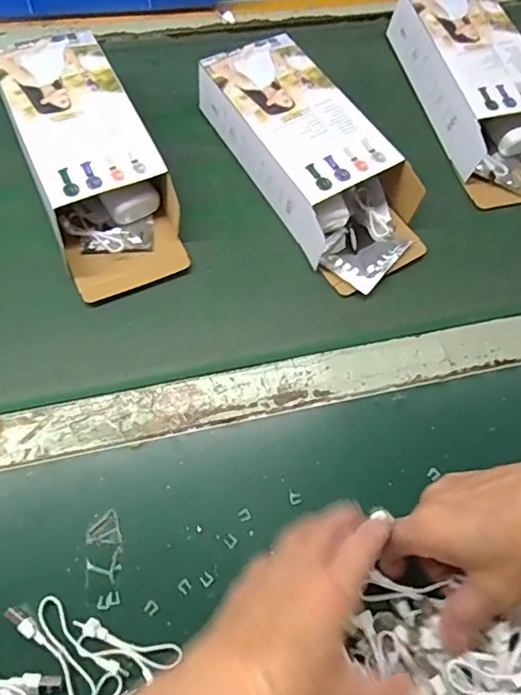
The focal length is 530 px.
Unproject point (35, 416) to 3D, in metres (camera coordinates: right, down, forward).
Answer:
(-0.166, 0.051, 0.388)

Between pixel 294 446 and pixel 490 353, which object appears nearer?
pixel 294 446

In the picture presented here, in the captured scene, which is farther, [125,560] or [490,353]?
[490,353]

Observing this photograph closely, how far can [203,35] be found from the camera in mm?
585

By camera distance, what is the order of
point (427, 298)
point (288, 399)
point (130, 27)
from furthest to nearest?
point (130, 27) → point (427, 298) → point (288, 399)

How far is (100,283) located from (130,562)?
0.725 ft

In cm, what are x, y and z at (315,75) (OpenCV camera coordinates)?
(5.1, -25.3, 48.9)

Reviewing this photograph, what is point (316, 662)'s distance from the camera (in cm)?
23.4

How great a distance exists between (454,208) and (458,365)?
6.54 inches

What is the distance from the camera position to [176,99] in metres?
0.531

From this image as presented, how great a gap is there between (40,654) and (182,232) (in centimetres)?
32.8

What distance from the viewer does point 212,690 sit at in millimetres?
216

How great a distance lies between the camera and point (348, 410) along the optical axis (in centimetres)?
40.4

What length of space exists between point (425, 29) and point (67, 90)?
0.354 meters

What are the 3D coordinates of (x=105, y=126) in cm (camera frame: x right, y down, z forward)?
(-13.2, -18.8, 44.7)

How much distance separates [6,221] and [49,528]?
0.868 ft

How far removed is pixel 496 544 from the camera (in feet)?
0.879

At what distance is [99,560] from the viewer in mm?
345

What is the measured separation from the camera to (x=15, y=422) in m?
0.384

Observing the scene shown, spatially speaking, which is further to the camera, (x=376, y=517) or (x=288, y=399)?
(x=288, y=399)

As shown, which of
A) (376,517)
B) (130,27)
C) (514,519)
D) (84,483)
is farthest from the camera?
(130,27)

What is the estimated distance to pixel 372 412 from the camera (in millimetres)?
405

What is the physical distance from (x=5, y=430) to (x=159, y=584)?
0.157 metres
